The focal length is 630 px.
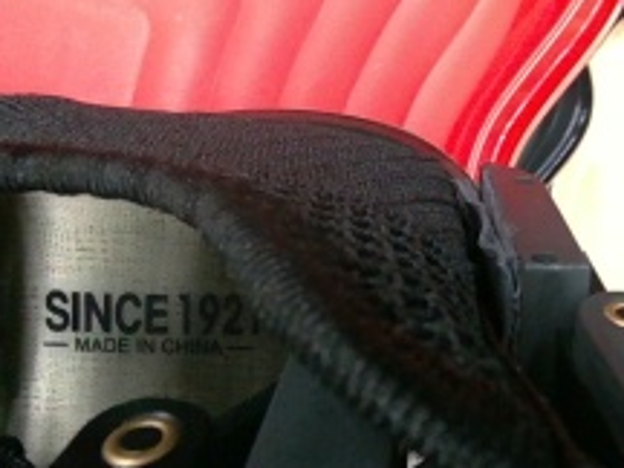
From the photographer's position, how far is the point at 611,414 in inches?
2.53

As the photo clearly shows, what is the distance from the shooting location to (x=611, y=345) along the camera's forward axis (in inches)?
2.73

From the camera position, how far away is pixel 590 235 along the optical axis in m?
0.457

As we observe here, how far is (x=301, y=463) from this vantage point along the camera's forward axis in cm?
6.1

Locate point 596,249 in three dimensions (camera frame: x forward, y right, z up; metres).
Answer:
(0.455, 0.219, -0.012)

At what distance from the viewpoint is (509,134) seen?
0.627ft

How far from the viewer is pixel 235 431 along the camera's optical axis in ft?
0.237

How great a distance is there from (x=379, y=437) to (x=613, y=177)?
17.80 inches

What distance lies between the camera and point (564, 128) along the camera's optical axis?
372 mm

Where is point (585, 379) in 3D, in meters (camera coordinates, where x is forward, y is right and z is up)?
(0.072, 0.033, -0.018)

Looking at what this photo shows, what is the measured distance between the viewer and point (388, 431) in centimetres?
6.4

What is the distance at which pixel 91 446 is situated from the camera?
0.067 m

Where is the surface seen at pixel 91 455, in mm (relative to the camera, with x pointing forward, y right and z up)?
(66, -21, -22)
